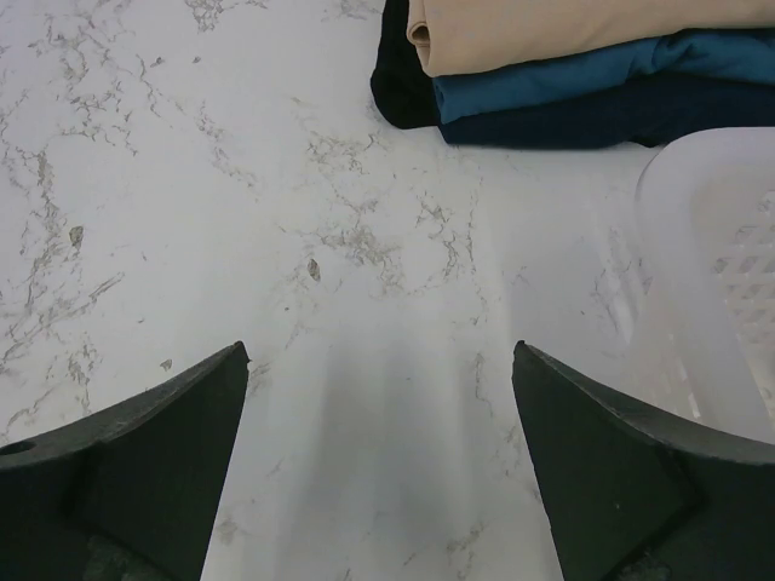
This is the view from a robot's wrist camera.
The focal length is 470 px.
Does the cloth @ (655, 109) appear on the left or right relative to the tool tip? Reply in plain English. The lateral correction needed for the cloth @ (655, 109) is to the right.
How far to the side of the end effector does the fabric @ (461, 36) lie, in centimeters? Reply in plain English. Laterally, the fabric @ (461, 36) lies away from the gripper tips by 4.1 cm right.
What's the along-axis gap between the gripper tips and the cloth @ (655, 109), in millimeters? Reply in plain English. Measured along the approach axis, the fingertips are short of the cloth @ (655, 109) by 165 mm.
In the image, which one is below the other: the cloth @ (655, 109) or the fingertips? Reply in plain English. In the image, the fingertips are below the cloth @ (655, 109).
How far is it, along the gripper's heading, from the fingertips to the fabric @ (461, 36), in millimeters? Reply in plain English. Measured along the approach axis, the fingertips are short of the fabric @ (461, 36) by 164 mm.
